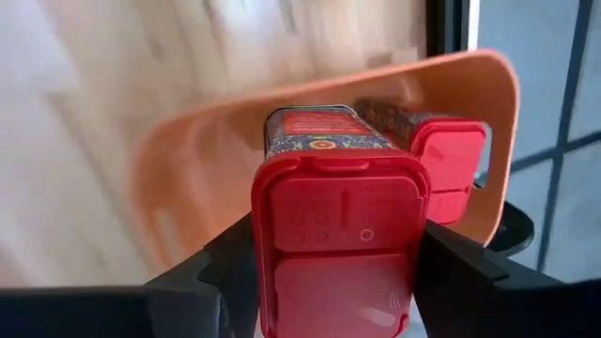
Operator: How much extra depth does the surface at (83, 266) have over the surface at (201, 38), in centimetres?
Robot: 3.9 centimeters.
Operator: Which is at less depth: the red boxy spice tin at (338, 235) or the orange plastic bin at (501, 113)?
Robot: The red boxy spice tin.
Operator: the surface at (363, 312) or the surface at (147, 102) nearer to camera
Robot: The surface at (363, 312).
Operator: Is the surface at (28, 101) farther from the camera than the surface at (426, 315), or is it the other way around?
Robot: The surface at (28, 101).
Operator: Find the distance between the surface at (407, 218) and the camera. [centimetres]
Robot: 7.9 centimeters.
